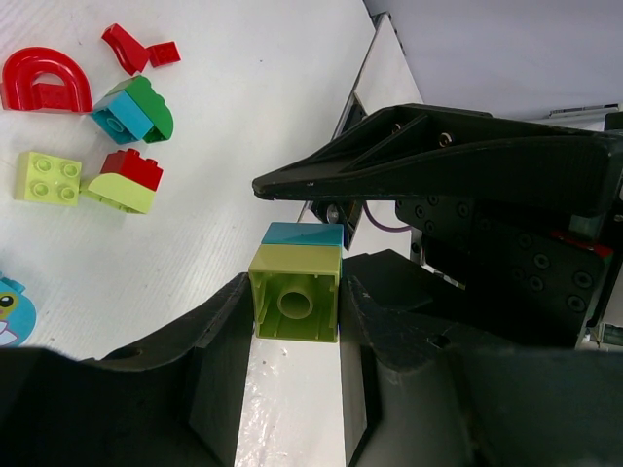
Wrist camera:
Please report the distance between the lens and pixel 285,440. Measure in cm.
49.5
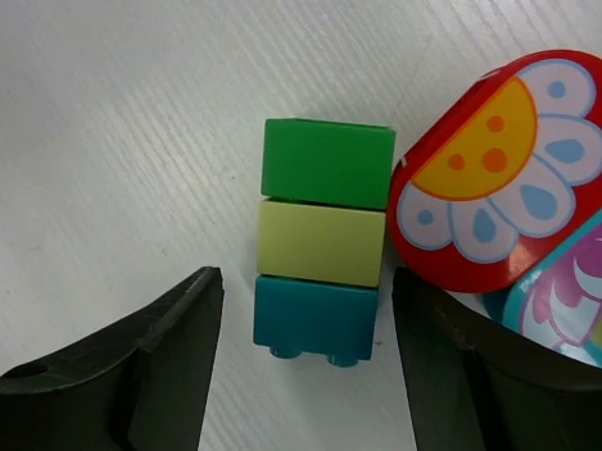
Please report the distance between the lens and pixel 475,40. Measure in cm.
13.8
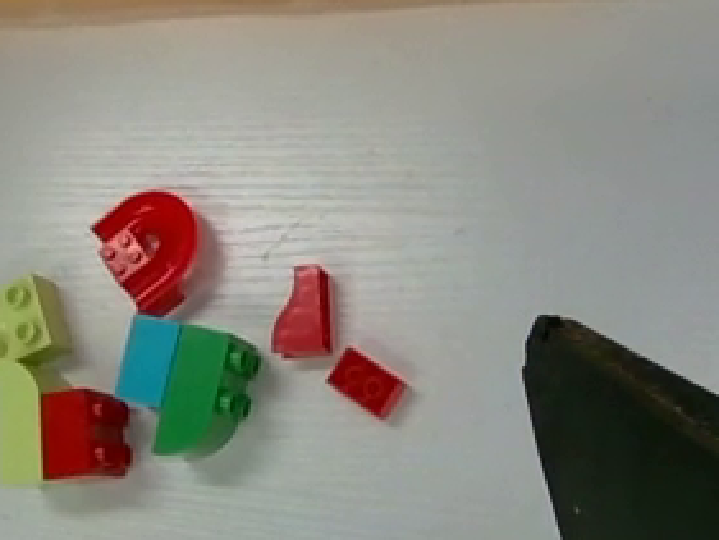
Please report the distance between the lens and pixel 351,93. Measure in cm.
40.0
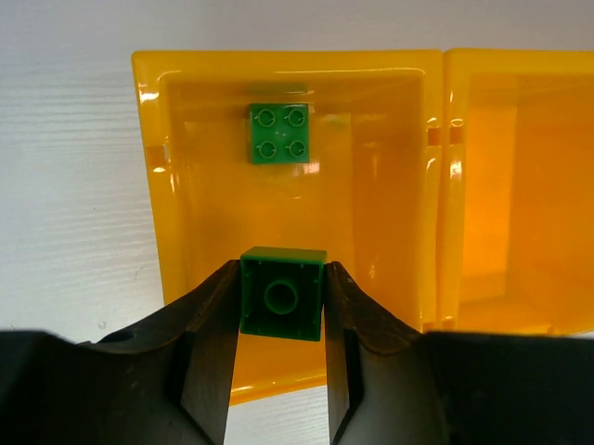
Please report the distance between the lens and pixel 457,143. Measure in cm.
15.1
